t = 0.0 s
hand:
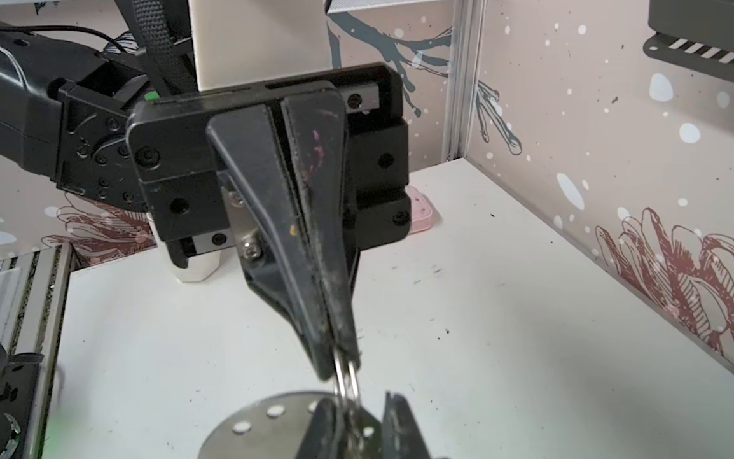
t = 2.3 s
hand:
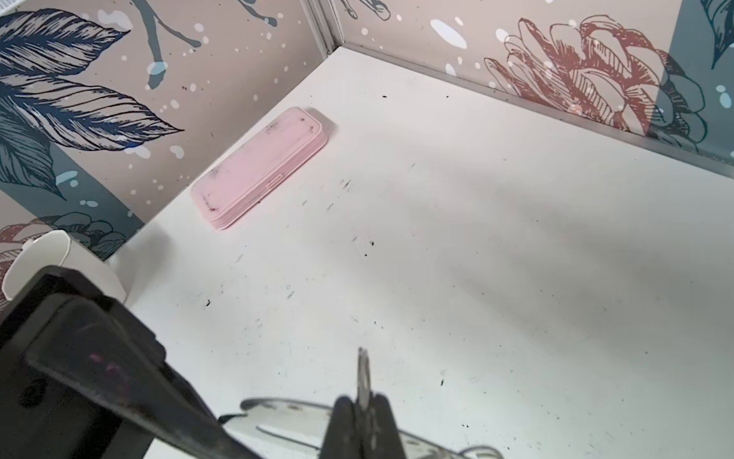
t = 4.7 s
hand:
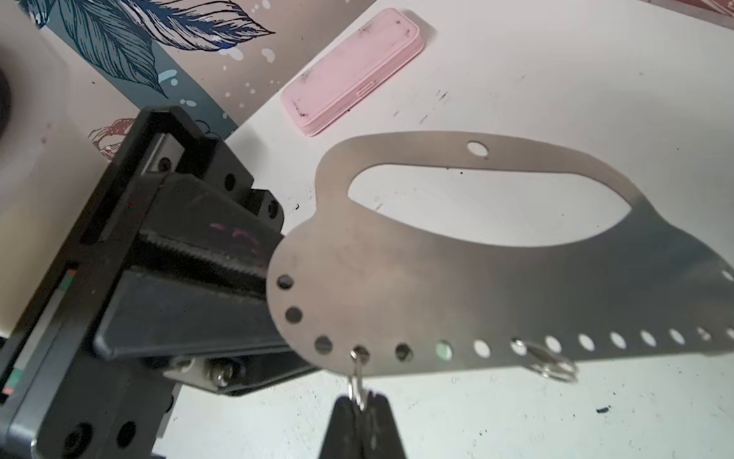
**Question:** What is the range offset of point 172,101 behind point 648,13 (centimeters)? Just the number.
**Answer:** 18.9

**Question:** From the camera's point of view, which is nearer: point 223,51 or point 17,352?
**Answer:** point 17,352

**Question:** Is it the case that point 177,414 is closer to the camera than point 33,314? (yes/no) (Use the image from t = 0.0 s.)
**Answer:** Yes.

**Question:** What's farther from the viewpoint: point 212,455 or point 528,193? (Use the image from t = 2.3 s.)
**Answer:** point 528,193

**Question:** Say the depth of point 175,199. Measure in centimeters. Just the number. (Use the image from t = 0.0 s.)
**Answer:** 16.1

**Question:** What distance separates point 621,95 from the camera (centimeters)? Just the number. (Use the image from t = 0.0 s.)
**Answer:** 57.2

